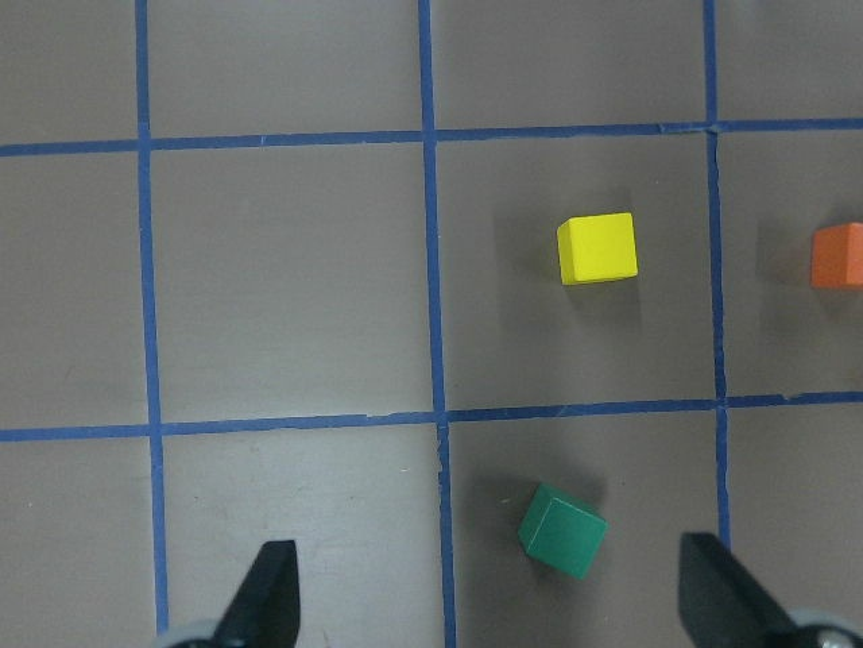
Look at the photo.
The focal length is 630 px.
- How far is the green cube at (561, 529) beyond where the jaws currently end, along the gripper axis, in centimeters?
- 30.8 centimeters more.
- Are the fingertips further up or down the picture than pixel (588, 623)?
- The fingertips are further up in the picture.
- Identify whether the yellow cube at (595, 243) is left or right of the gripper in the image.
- Easy: right.
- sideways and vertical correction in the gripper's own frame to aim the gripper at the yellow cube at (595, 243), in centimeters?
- Go 10.9 centimeters to the right and 8.4 centimeters up.
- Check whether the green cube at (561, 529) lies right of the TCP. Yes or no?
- yes
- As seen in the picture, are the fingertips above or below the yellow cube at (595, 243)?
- In the picture, the fingertips are below the yellow cube at (595, 243).
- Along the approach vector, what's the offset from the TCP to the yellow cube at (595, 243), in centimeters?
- 33.6 centimeters or so.
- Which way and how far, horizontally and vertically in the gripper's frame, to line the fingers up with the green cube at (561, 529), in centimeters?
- The in-plane displacement from the gripper axis to the green cube at (561, 529) amounts to 8.2 centimeters to the right and 13.5 centimeters down.
